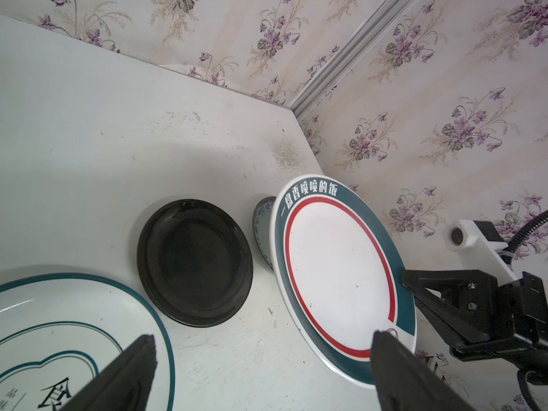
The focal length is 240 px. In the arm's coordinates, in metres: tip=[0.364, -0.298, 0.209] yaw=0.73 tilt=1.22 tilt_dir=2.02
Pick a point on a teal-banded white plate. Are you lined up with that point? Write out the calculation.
Teal-banded white plate: at (22, 343)
Spot straight below the gripper: (130, 385)
Gap right in the image ≈ -0.086 m
Gap up in the image ≈ 0.021 m
Image right, in the arm's axes = (cos(yaw), sin(yaw)) = (cos(0.73), sin(0.73)) = (0.745, 0.667)
Image up, in the arm's axes = (-sin(yaw), cos(yaw)) = (-0.667, 0.745)
Move = gap right × image right + gap up × image up = -0.086 × (0.745, 0.667) + 0.021 × (-0.667, 0.745) = (-0.078, -0.042) m
Target = tip + move = (0.364, -0.298) + (-0.078, -0.042) = (0.286, -0.340) m
Length of the move = √((-0.078)² + (-0.042)²) = 0.089 m
Lined up (within 0.02 m)? 0.089 ≥ 0.02, so no
